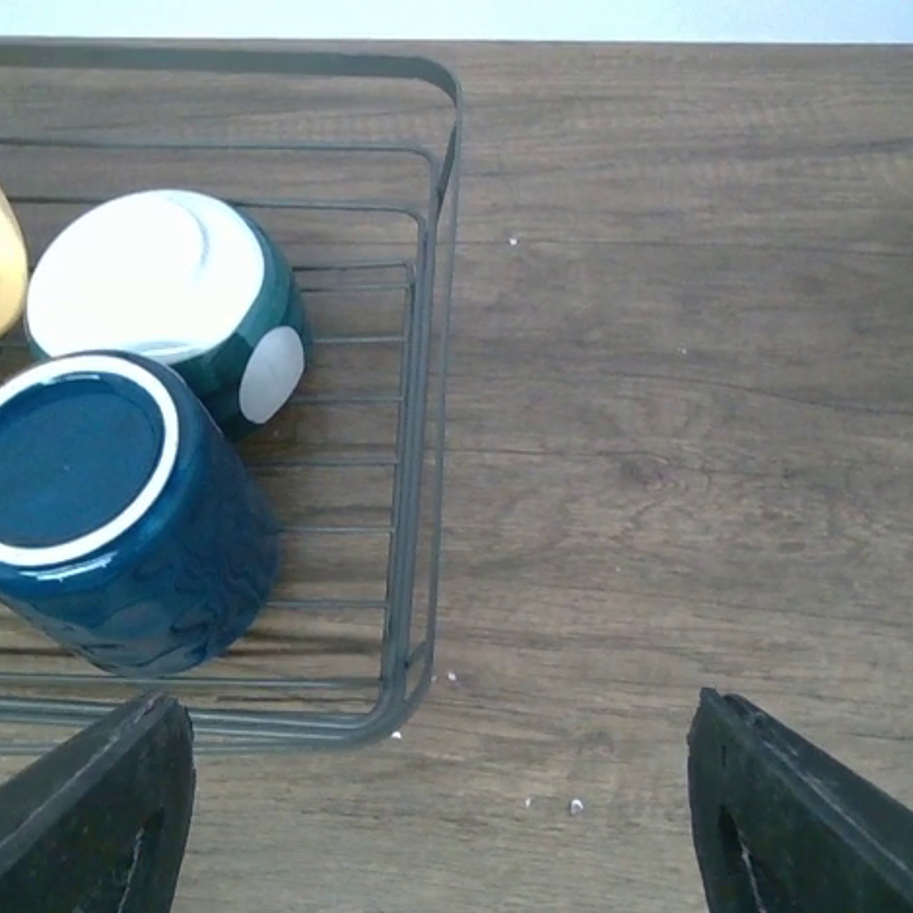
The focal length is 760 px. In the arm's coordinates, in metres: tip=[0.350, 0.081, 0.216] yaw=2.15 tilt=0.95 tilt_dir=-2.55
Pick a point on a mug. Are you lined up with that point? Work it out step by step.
Mug: at (94, 500)
Going straight down, the gripper lands at: (443, 834)
Error right in the picture ~ -0.098 m
Error up in the picture ~ 0.077 m
Picture right, in the arm's axes = (cos(yaw), sin(yaw)) = (cos(2.15), sin(2.15)) = (-0.547, 0.837)
Picture up, in the arm's axes = (-sin(yaw), cos(yaw)) = (-0.837, -0.547)
Move = error right * picture right + error up * picture up = -0.098 * (-0.547, 0.837) + 0.077 * (-0.837, -0.547) = (-0.011, -0.124) m
Target = tip + move = (0.350, 0.081) + (-0.011, -0.124) = (0.339, -0.043) m
Length of the move = sqrt((-0.011)**2 + (-0.124)**2) = 0.124 m
Lined up (within 0.02 m)? 0.124 >= 0.02, so no
